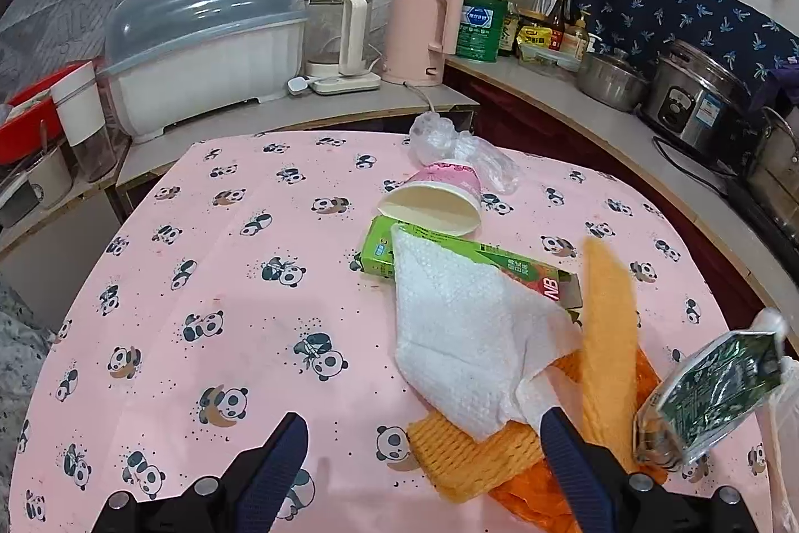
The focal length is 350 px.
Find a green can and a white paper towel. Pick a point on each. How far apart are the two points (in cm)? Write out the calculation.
Green can: pixel (481, 44), depth ≈ 63.8 cm
White paper towel: pixel (475, 337), depth ≈ 20.5 cm
Offset across the image ≈ 68.0 cm
Depth offset = 63.8 − 20.5 = 43.3 cm
Distance = √(offset across the image² + depth offset²) = √(68.0² + 43.3²) = 80.6 cm
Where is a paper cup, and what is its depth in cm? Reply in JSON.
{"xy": [441, 200], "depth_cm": 26.6}
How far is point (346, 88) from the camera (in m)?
0.556
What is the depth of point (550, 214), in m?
0.336
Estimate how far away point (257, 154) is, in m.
0.363
